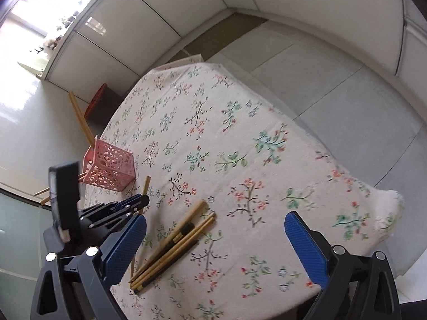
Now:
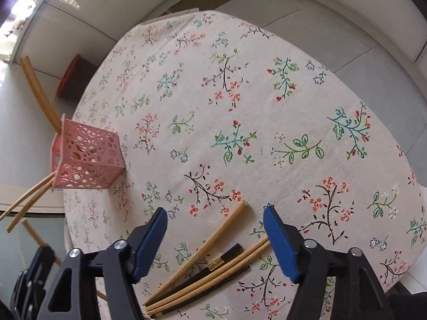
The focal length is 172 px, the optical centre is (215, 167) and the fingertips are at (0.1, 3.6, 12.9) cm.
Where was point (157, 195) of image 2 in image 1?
[152, 193]
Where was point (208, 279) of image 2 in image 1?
[172, 251]
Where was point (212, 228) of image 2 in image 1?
[179, 213]
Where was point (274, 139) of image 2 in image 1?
[217, 156]
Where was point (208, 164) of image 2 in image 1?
[181, 172]
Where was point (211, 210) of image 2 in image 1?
[179, 201]
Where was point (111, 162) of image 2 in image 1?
[125, 171]
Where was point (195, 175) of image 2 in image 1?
[174, 179]
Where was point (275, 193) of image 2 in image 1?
[214, 189]
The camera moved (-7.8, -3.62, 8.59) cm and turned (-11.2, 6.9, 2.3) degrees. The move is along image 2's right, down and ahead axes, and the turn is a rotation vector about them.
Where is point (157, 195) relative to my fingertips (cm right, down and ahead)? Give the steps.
Same point in image 1: (152, 193)
Lens distortion: small
Without the rotation = (152, 193) rotated by (11.2, -6.9, -2.3) degrees = (129, 163)
Disparity in y = 163 - 195 = -32 px
Pixels from centre = 163 - 167 = -4 px
Depth = (focal length · move down - pixels from centre · move ahead) / disparity = (172 · (-3.62) - (-4) · 8.59) / (-32) = (-622.64 - (-34.36)) / (-32) = -588.28 / (-32) = 18.4 cm
Right of the camera ≈ -6.5 cm
Down from the camera ≈ 3.2 cm
Offset = (right, down, depth) - fingertips = (-6.5, 3.2, 18.4) - (0.1, 3.6, 12.9) = (-6.6, -0.4, 5.5) cm
If I closed now, would that point be between the fingertips? no
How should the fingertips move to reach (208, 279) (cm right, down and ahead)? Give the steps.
Same point in image 1: (172, 251)
Lens distortion: too large to triangulate
Depth by eye ≈ 14.8 cm
Right of the camera ≈ -0.7 cm
Down from the camera ≈ 11.4 cm
Offset = (right, down, depth) - fingertips = (-0.7, 11.4, 14.8) - (0.1, 3.6, 12.9) = (-0.8, 7.8, 1.9) cm
If I closed now, would that point be between the fingertips? no
